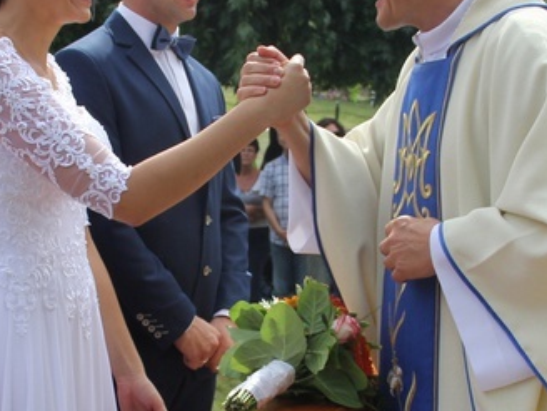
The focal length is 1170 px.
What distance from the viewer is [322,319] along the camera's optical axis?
2.78 meters

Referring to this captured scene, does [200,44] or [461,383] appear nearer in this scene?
[461,383]

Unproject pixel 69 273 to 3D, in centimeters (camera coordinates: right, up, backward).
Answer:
(-45, -15, -259)

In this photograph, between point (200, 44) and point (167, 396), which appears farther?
point (200, 44)

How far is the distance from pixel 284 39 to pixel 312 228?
6.78 metres

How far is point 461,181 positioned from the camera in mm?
2656

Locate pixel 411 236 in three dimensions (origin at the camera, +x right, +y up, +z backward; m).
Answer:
(0.30, -0.07, -2.58)

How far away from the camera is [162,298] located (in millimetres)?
3228

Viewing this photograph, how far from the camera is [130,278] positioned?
3.23 m

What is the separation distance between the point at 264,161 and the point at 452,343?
710cm

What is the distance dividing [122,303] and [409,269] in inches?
39.3

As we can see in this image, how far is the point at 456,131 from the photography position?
2689 millimetres

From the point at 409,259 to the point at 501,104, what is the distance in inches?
15.5

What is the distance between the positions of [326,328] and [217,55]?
696cm

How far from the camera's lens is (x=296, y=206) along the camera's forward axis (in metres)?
3.04

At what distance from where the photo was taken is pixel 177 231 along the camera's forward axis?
3437 millimetres

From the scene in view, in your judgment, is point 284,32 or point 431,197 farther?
point 284,32

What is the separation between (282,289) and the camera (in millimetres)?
9222

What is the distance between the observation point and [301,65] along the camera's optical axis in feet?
8.89

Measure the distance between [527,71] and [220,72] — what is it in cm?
692

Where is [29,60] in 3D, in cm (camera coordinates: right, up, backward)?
(-55, 33, -262)

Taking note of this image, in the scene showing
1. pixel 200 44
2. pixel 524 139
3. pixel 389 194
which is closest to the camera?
pixel 524 139

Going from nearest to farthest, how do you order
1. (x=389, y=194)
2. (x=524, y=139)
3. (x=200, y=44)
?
(x=524, y=139), (x=389, y=194), (x=200, y=44)
